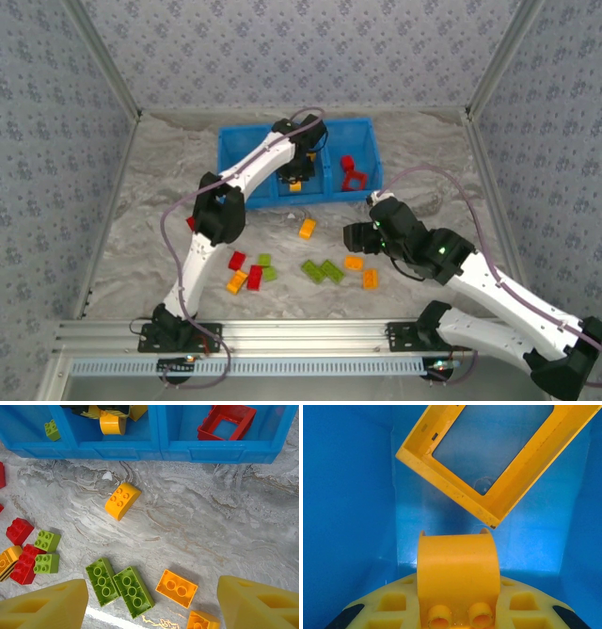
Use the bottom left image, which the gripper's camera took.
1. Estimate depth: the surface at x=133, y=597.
~256 mm
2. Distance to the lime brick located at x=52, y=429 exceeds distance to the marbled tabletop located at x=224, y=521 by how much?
~109 mm
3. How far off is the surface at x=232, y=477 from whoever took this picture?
~281 mm
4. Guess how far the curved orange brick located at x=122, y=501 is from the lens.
~295 mm
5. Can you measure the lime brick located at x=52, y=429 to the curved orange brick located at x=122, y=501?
~237 mm
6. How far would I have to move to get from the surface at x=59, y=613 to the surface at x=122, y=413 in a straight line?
~267 mm
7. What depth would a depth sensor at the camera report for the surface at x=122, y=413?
~260 mm
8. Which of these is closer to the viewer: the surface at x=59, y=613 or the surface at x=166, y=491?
the surface at x=59, y=613
